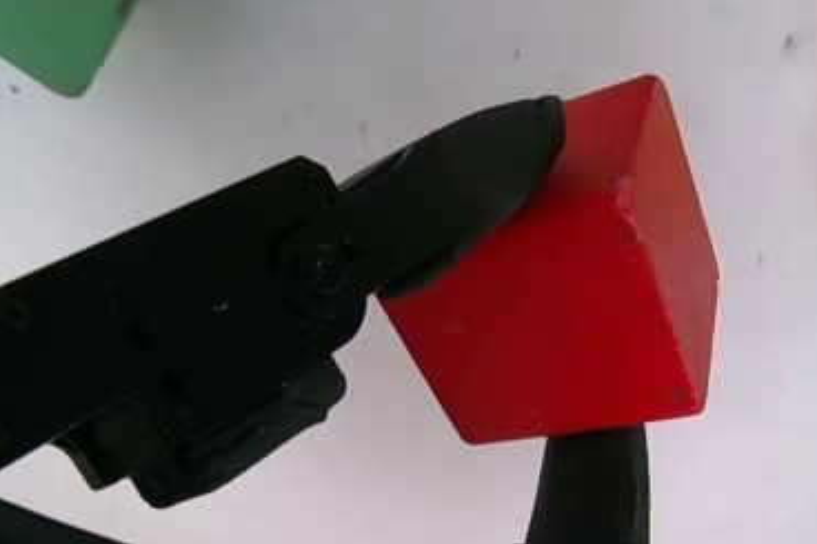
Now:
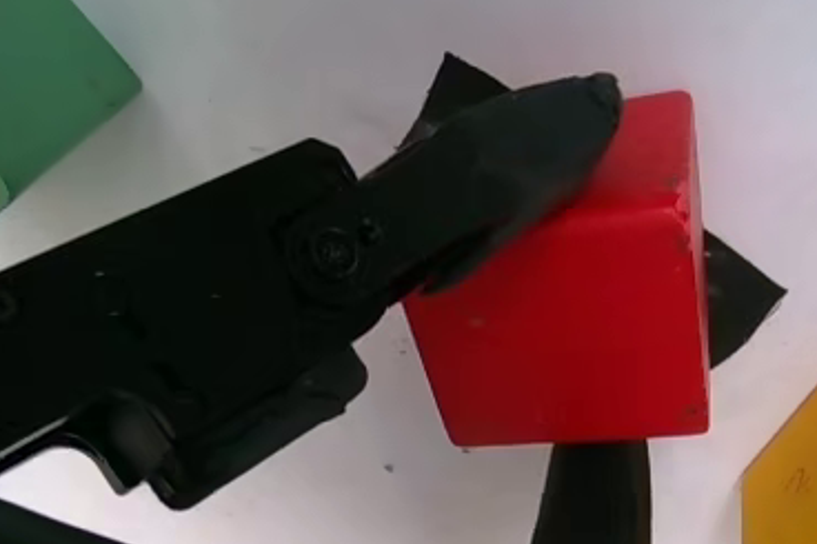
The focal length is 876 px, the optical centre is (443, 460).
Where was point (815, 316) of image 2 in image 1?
out of view
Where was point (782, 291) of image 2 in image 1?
out of view
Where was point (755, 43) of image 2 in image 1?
out of view
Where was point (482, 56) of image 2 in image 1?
out of view
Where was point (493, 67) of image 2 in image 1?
out of view
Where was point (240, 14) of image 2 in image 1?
out of view
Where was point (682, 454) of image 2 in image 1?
[793, 79]
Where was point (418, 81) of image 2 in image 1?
out of view
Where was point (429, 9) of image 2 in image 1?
out of view
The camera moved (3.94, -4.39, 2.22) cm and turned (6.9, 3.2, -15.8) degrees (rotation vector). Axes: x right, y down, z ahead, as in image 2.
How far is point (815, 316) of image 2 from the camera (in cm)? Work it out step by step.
Match in image 1: out of view, so can't triangulate
Estimated depth ≈ 18.8 cm
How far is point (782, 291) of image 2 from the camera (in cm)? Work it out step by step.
Match in image 1: out of view, so can't triangulate
Estimated depth ≈ 18.6 cm
